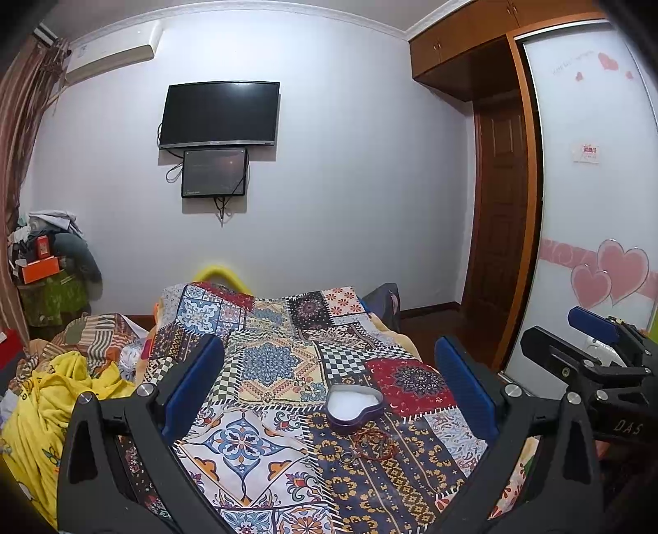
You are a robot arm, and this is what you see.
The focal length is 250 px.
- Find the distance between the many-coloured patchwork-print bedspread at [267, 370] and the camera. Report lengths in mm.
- 469 millimeters
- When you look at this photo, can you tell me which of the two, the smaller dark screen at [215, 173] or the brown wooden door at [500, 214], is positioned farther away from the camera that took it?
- the brown wooden door
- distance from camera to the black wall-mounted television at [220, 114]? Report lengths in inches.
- 47.1 inches
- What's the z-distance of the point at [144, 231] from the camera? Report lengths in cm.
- 126.7 centimeters
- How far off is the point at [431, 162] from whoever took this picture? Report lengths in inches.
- 70.9 inches
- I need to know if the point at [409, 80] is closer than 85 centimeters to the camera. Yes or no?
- no
